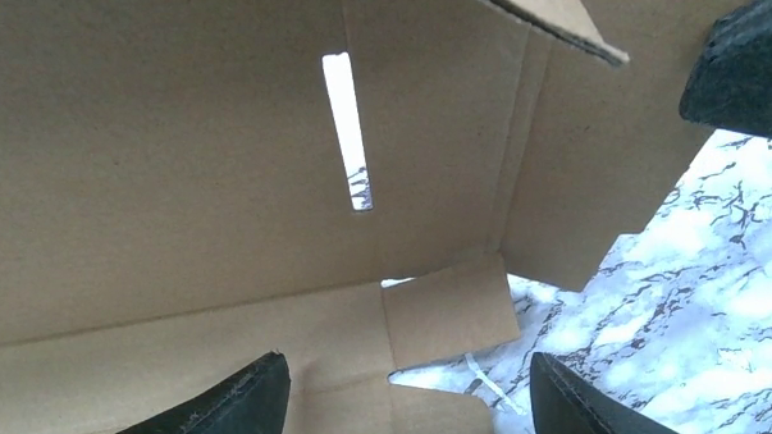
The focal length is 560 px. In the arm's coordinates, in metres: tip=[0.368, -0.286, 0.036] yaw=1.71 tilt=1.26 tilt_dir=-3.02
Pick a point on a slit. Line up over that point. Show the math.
Slit: pixel (336, 62)
Spot straight below the gripper: (406, 383)
Offset right in the picture ~ -0.013 m
Offset up in the picture ~ 0.030 m
Picture right, in the arm's axes = (cos(yaw), sin(yaw)) = (cos(1.71), sin(1.71)) = (-0.139, 0.990)
Picture up, in the arm's axes = (-sin(yaw), cos(yaw)) = (-0.990, -0.139)
Move = offset right * picture right + offset up * picture up = -0.013 * (-0.139, 0.990) + 0.030 * (-0.990, -0.139) = (-0.028, -0.017) m
New position = tip + move = (0.368, -0.286) + (-0.028, -0.017) = (0.340, -0.303) m
Length of the move = sqrt((-0.028)**2 + (-0.017)**2) = 0.033 m
Lined up before moving (within 0.02 m)? 0.033 >= 0.02, so no
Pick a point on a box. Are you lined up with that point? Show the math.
Box: pixel (132, 241)
Spot straight below the gripper: (406, 383)
Offset right in the picture ~ -0.063 m
Offset up in the picture ~ 0.021 m
Picture right, in the arm's axes = (cos(yaw), sin(yaw)) = (cos(1.71), sin(1.71)) = (-0.139, 0.990)
Picture up, in the arm's axes = (-sin(yaw), cos(yaw)) = (-0.990, -0.139)
Move = offset right * picture right + offset up * picture up = -0.063 * (-0.139, 0.990) + 0.021 * (-0.990, -0.139) = (-0.012, -0.065) m
New position = tip + move = (0.368, -0.286) + (-0.012, -0.065) = (0.356, -0.351) m
Length of the move = sqrt((-0.012)**2 + (-0.065)**2) = 0.066 m
Lined up (within 0.02 m)? 0.066 >= 0.02, so no
